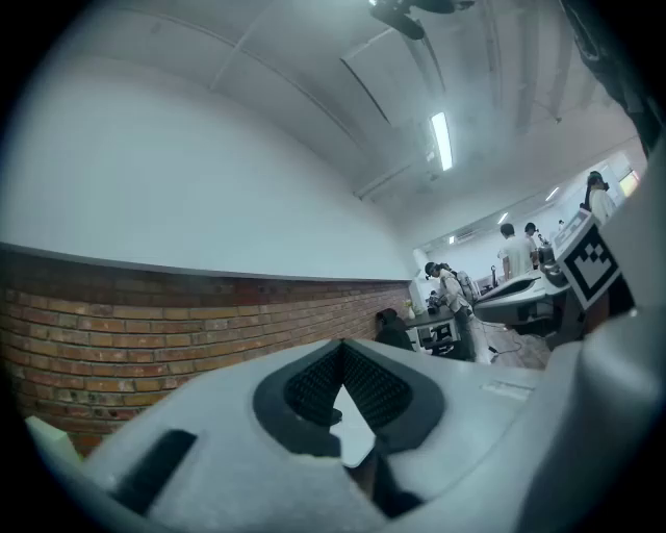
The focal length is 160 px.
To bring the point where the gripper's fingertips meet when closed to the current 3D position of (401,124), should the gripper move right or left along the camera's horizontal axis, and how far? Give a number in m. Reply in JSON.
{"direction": "right", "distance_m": 0.675}

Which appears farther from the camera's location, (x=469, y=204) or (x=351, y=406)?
(x=469, y=204)

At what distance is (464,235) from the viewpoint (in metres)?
4.25

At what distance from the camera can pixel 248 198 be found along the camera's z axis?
0.84 meters

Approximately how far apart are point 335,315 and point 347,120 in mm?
2181

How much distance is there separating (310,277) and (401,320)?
1378 millimetres

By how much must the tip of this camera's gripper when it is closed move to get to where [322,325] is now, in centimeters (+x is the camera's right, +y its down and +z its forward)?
(-12.3, 41.4, 102.6)

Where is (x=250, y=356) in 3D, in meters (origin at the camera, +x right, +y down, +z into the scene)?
(-0.451, 0.484, 0.684)

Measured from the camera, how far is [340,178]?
2.10 metres

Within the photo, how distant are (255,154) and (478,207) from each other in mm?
3677

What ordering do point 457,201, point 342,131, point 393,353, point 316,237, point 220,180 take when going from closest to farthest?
point 393,353 → point 220,180 → point 316,237 → point 342,131 → point 457,201

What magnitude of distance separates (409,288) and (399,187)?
6.880 feet

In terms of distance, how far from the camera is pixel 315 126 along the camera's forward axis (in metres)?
1.47

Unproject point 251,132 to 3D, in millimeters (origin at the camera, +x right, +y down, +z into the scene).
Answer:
(-736, -1123, 1013)

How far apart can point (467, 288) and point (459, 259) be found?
350.0cm

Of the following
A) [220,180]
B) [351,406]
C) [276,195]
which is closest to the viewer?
[351,406]

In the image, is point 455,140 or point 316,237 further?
point 455,140

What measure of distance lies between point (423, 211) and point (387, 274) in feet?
6.68

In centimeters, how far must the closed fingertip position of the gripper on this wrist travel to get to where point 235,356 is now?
83.4

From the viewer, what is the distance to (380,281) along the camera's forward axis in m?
2.07

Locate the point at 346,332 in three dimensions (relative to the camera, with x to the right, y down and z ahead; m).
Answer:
(0.076, 0.601, 1.298)

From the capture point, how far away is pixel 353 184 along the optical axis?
94.66 inches

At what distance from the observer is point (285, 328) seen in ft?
2.98

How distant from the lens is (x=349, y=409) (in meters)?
0.52

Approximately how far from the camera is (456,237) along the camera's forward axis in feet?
14.53

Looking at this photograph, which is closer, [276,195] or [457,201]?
[276,195]

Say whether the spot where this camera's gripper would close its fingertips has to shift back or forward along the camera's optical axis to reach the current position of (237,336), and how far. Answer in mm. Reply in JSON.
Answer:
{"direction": "forward", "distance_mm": 568}
